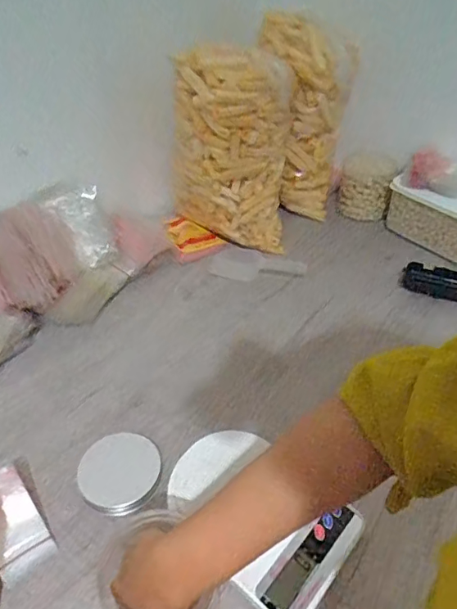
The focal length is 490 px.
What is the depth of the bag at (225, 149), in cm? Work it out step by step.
Edges: (234, 46), (229, 241)
Real span ≈ 31.0 cm
Span in pixels = √((234 - 229)² + (241 - 46)²) = 195 px
Distance from the camera = focal length × real span / span in pixels = 490 × 31.0 / 195 = 77.9 cm
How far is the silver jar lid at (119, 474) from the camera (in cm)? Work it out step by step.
Edges: (76, 474), (160, 474)
Real span ≈ 9.0 cm
Span in pixels = 160 - 76 = 84 px
Distance from the camera = focal length × real span / span in pixels = 490 × 9.0 / 84 = 52.5 cm
